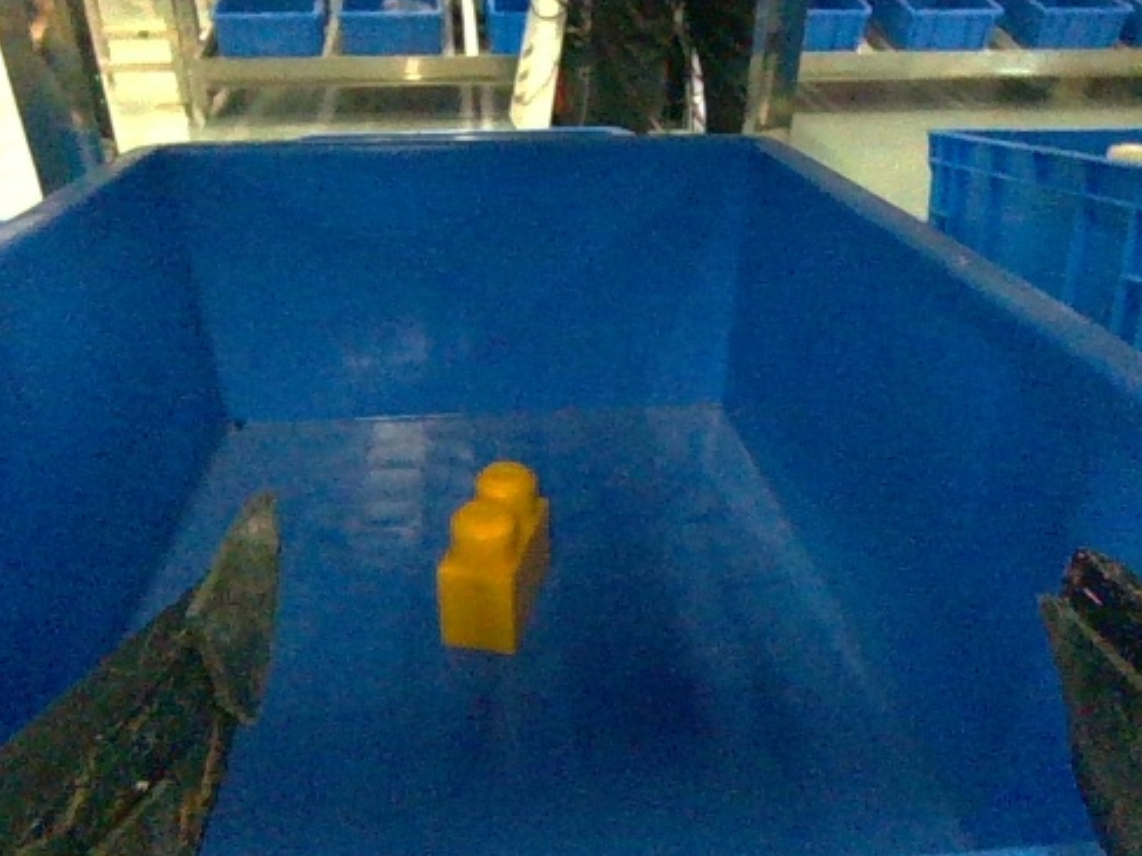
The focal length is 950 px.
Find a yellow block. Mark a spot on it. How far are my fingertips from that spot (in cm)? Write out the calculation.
Where the fingertips would meet: at (662, 603), depth ≈ 10.0 cm
Yellow block: at (498, 559), depth ≈ 37.6 cm
Forward = object depth - fingertip depth = 37.6 - 10.0 = 27.6 cm
Right of the fingertips ≈ -4.1 cm
Down from the fingertips ≈ 4.5 cm
Straight-line distance = sqrt(forward^2 + right^2 + down^2) = sqrt(27.6^2 + (-4.1)^2 + 4.5^2) = 28.3 cm
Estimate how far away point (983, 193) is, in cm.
87.7
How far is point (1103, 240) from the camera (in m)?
0.70
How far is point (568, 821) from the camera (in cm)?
32.6
